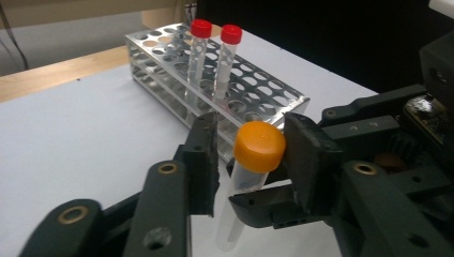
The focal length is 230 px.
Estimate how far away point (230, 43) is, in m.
0.229
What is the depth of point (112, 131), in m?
0.289
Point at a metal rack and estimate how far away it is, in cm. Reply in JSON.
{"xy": [260, 97], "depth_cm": 25.7}
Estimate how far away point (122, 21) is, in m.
2.147
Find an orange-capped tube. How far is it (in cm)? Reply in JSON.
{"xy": [259, 147], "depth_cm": 9.3}
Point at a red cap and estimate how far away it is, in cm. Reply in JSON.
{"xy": [200, 26], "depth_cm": 22.6}
